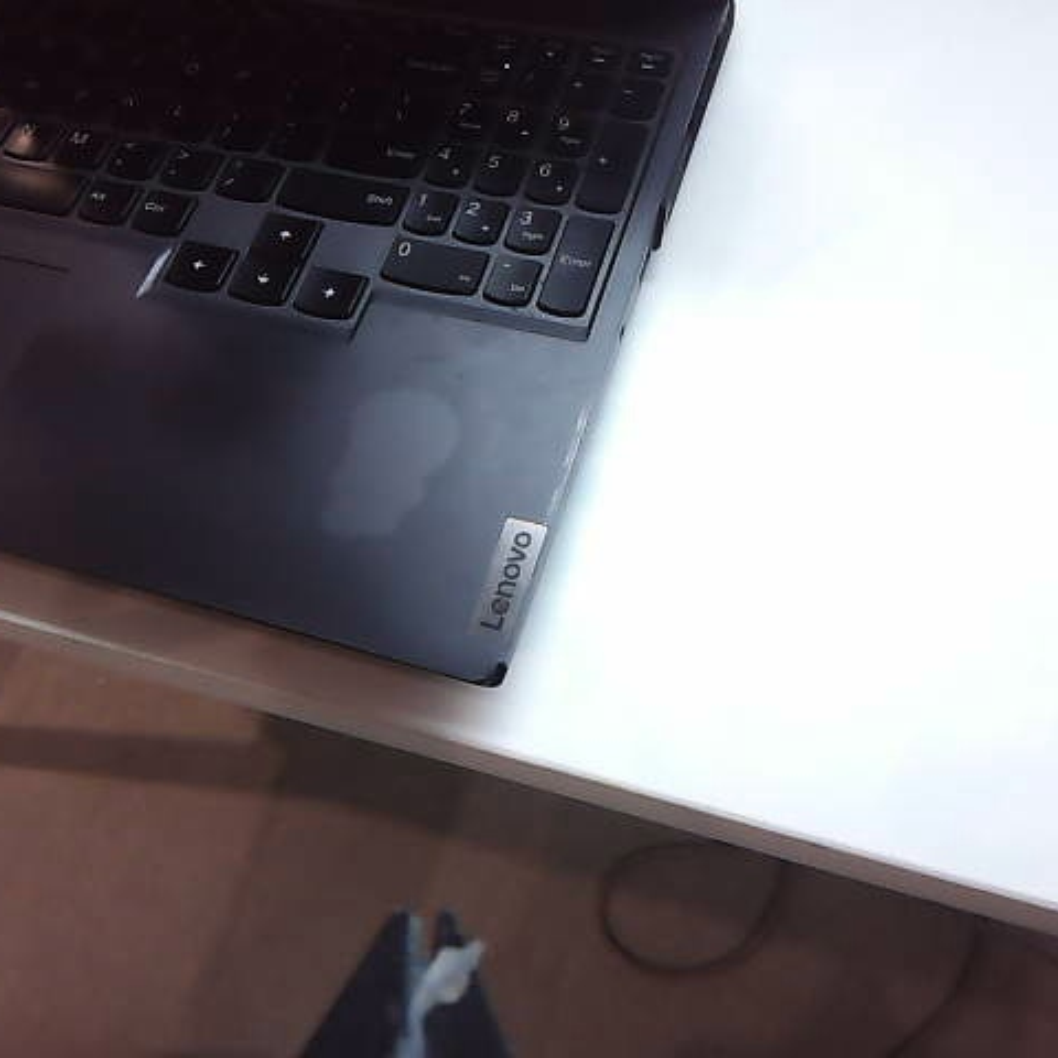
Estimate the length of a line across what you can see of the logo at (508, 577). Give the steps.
Actual size ~ 2.9 cm
Endpoints: (491, 632), (527, 521)
Size in pixels = sqrt((527 - 491)**2 + (632 - 521)**2) = 117 px
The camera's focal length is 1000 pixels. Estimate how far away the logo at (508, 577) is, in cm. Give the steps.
Distance = focal length * actual size / size in pixels = 1000 * 2.9 / 117 = 24.8 cm
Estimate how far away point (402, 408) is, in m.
0.261
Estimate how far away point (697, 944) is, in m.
0.892
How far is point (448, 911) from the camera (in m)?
0.926
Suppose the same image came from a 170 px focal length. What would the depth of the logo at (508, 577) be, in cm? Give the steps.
Distance = focal length * actual size / size in pixels = 170 * 2.9 / 117 = 4.2 cm
